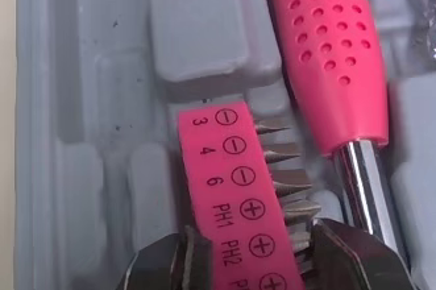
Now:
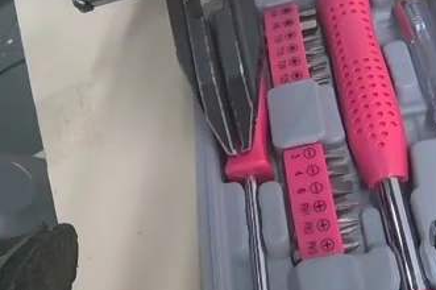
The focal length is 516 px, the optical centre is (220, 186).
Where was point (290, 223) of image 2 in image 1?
[181, 219]
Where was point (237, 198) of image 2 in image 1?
[89, 172]
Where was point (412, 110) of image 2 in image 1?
[390, 24]
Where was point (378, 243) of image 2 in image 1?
hidden
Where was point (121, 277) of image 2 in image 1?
out of view
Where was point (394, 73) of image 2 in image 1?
out of view
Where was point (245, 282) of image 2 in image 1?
out of view
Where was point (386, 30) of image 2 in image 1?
out of view
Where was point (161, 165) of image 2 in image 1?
out of view
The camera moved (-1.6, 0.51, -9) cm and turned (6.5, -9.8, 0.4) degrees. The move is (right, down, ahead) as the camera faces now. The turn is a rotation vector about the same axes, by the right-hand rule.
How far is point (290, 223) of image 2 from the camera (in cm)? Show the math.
Match in image 1: (181, 219)
Lens distortion: small
Corrected for the turn = (181, 219) rotated by (-6.5, 9.8, -0.4) degrees = (270, 279)
Shift in y = 279 − 223 = 56 px
Pixels from centre = 279 − 186 = 93 px
Depth = (focal length × move down − pixels from centre × move ahead) ÷ shift = (516 × 0.51 − 93 × (-9)) ÷ 56 = (263.16 − (-837)) ÷ 56 = 1100.16 ÷ 56 = 19.6 cm
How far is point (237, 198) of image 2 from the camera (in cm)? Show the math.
Match in image 1: (89, 172)
Lens distortion: small
Corrected for the turn = (89, 172) rotated by (-6.5, 9.8, -0.4) degrees = (180, 231)
Shift in x = 180 − 237 = -57 px
Pixels from centre = 180 − 220 = -40 px
Depth = (focal length × move right − pixels from centre × move ahead) ÷ shift = (516 × (-1.6) − (-40) × (-9)) ÷ (-57) = (-825.6 − 360) ÷ (-57) = -1185.6 ÷ (-57) = 20.8 cm
